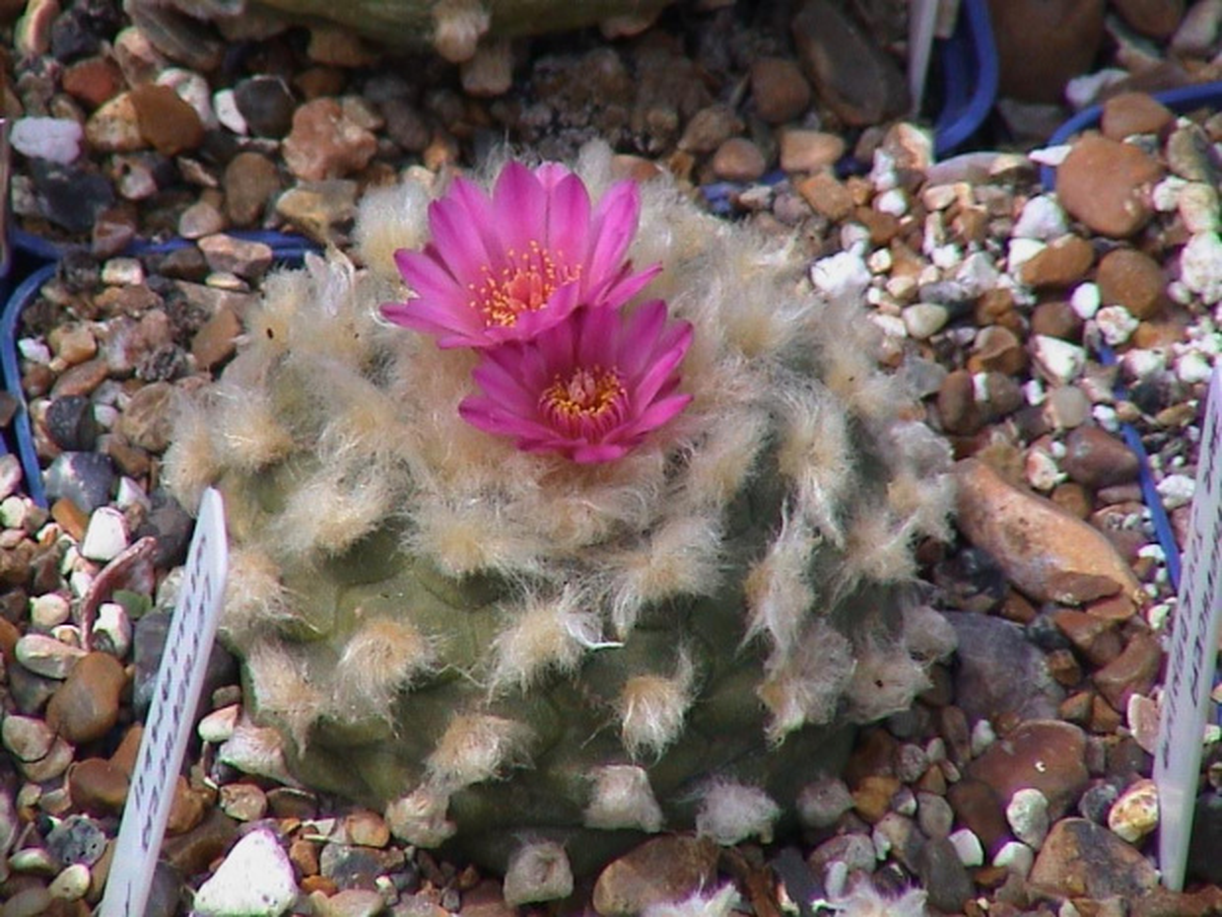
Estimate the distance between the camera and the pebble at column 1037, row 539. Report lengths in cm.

44.5 cm.

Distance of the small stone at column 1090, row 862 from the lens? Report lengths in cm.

40.4 cm.

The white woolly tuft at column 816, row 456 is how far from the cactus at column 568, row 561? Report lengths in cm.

4.2 cm.

